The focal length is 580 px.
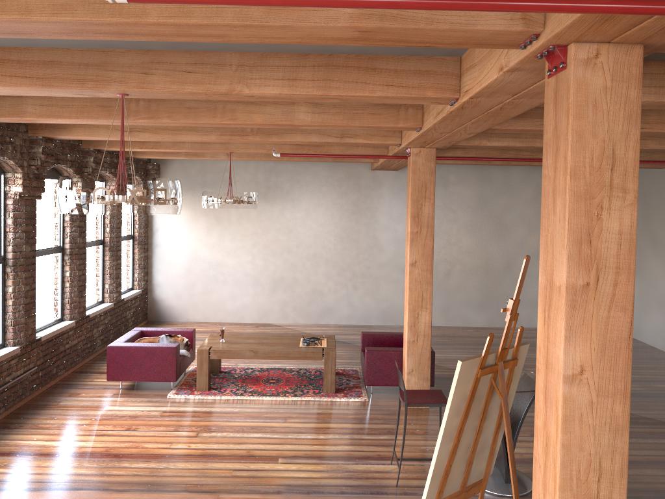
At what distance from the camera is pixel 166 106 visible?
5.22m

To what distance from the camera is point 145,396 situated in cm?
708

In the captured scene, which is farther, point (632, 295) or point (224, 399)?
point (224, 399)

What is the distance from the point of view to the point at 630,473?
5.26m

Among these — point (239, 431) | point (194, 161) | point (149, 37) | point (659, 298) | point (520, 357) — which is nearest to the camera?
point (149, 37)

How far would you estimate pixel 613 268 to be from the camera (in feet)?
7.74

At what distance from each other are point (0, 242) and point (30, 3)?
16.7 feet

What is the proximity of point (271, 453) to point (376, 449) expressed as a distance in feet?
3.38

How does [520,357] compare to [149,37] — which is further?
[520,357]

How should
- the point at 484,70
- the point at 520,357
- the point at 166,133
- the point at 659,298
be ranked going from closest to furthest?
the point at 484,70 < the point at 520,357 < the point at 166,133 < the point at 659,298

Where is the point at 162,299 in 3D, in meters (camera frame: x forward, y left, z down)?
(11.44, 3.38, 1.53)

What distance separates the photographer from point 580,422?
93.6 inches

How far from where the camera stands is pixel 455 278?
11493mm

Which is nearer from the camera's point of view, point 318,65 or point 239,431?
point 318,65

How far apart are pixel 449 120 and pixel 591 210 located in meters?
2.32

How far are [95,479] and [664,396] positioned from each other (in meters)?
6.80

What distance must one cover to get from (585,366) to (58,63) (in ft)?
11.6

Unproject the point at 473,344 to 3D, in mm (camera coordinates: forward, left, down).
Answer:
(10036, -2453, 2123)

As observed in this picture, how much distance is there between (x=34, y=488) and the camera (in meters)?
4.78

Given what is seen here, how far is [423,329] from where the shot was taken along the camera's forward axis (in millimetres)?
6795

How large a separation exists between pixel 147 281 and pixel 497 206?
7095mm

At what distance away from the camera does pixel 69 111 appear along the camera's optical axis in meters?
5.22

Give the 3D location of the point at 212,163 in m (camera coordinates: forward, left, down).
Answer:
(11.36, 2.38, -1.17)
